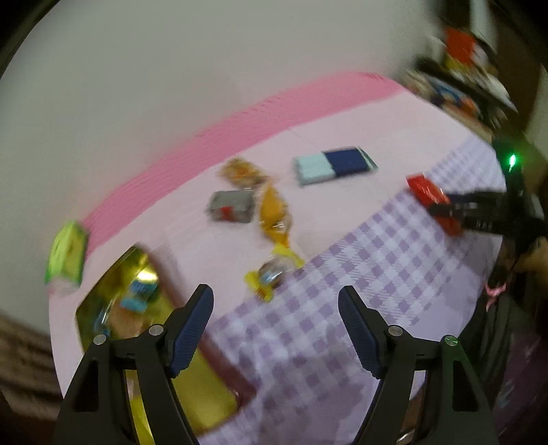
the surface at (237, 151)–the surface at (318, 342) distance: 0.343 meters
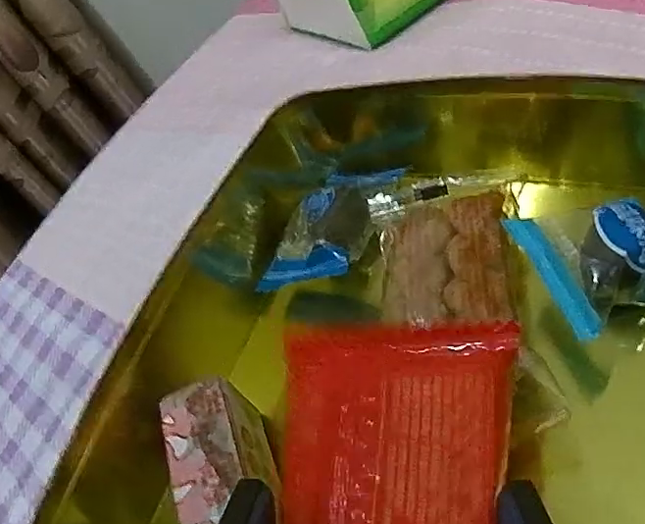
the surface at (643, 106)–the surface at (469, 460) distance: 0.119 meters
